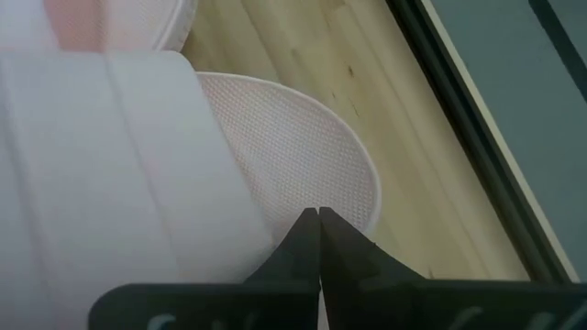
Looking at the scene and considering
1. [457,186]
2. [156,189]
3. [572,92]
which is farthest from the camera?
[572,92]

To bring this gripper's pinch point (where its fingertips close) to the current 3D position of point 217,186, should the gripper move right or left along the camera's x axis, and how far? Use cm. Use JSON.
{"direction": "left", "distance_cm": 3.8}

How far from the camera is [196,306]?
3.6cm

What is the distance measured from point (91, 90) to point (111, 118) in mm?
13

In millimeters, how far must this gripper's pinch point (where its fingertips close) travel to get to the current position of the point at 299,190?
16

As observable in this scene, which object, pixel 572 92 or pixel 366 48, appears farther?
pixel 572 92

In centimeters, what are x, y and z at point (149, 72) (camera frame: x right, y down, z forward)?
(-5.4, -3.5, 11.2)

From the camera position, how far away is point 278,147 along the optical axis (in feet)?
0.392

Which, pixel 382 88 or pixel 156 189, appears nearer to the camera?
pixel 156 189

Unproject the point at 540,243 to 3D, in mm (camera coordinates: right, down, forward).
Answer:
(214, 67, 257)

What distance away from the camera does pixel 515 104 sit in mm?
1158

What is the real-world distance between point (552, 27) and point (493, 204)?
1364mm

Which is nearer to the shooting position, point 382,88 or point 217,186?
point 217,186

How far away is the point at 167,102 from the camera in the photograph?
0.110m

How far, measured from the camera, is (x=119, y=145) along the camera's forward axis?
4.09 inches

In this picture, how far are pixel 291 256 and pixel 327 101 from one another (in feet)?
0.733

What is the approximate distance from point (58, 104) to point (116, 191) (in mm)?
36

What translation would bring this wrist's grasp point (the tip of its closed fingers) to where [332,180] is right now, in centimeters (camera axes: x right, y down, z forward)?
(0.5, -1.3, 0.9)

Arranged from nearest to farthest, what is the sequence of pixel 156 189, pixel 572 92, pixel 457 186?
1. pixel 156 189
2. pixel 457 186
3. pixel 572 92

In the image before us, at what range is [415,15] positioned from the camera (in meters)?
0.279

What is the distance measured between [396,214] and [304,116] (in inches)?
7.50

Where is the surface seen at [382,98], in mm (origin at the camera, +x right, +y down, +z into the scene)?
(82, -63, 277)

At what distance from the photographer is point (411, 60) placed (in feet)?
0.918

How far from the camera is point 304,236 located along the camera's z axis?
0.080 meters

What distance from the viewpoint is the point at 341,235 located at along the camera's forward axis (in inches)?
3.23

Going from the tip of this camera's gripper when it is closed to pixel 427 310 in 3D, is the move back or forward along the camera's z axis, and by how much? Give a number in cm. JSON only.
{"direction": "back", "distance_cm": 7.1}

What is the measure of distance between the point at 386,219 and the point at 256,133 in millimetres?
192
